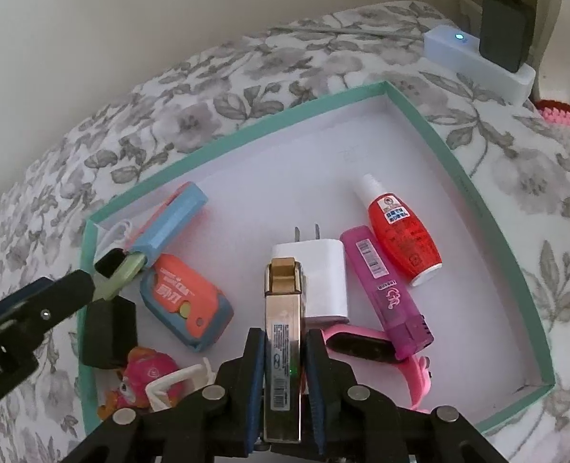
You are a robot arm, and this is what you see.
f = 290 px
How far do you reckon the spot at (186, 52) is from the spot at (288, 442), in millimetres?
534 mm

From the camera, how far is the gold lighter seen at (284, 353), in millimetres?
106 mm

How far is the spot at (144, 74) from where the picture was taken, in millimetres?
433 mm

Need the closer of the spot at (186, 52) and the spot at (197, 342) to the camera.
The spot at (197, 342)

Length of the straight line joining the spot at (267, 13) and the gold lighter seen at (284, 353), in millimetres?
479 mm

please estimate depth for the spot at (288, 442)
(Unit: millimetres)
88 mm

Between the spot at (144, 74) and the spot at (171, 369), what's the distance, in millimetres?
503 mm

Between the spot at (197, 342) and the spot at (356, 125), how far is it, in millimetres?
195 mm

